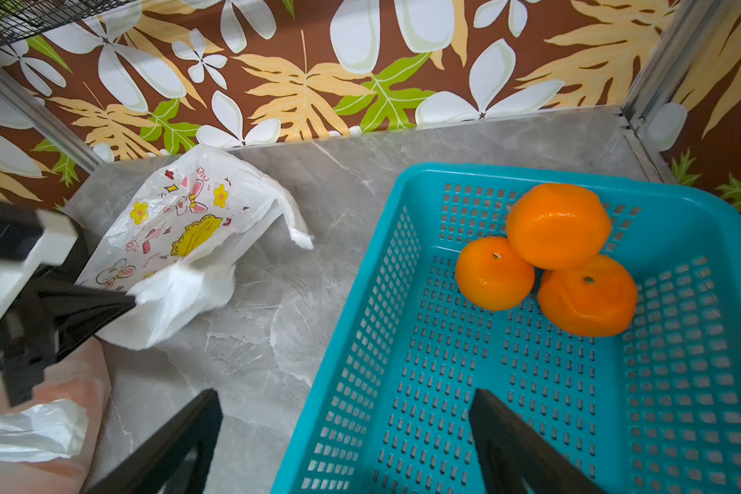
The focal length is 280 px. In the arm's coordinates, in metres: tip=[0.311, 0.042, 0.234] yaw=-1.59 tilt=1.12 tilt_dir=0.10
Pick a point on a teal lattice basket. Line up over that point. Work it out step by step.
Teal lattice basket: at (629, 401)
Spot straight below the gripper: (400, 446)
Gap right in the picture ≈ 0.197 m
Gap up in the picture ≈ 0.029 m
Picture right, in the arm's axes = (cos(yaw), sin(yaw)) = (cos(-1.59), sin(-1.59)) = (-0.019, -1.000)
Picture up, in the arm's axes = (-sin(yaw), cos(yaw)) = (1.000, -0.019)
Move = gap right × picture right + gap up × picture up = 0.197 × (-0.019, -1.000) + 0.029 × (1.000, -0.019) = (0.025, -0.198) m
Goal = tip + move = (0.311, 0.042) + (0.025, -0.198) = (0.336, -0.156) m
Distance to move = √(0.025² + (-0.198)²) = 0.200 m
Lined up before the move (within 0.02 m)? 0.200 ≥ 0.02, so no
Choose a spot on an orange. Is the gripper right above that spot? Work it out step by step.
Orange: at (558, 219)
Spot straight below the gripper: (400, 446)
Gap right in the picture ≈ 0.156 m
Gap up in the picture ≈ 0.141 m
Picture right, in the arm's axes = (cos(yaw), sin(yaw)) = (cos(-1.59), sin(-1.59)) = (-0.019, -1.000)
Picture up, in the arm's axes = (-sin(yaw), cos(yaw)) = (1.000, -0.019)
Move = gap right × picture right + gap up × picture up = 0.156 × (-0.019, -1.000) + 0.141 × (1.000, -0.019) = (0.138, -0.159) m
Goal = tip + move = (0.311, 0.042) + (0.138, -0.159) = (0.449, -0.117) m
Distance to move = √(0.138² + (-0.159)²) = 0.211 m
Lined up (within 0.02 m)? 0.211 ≥ 0.02, so no
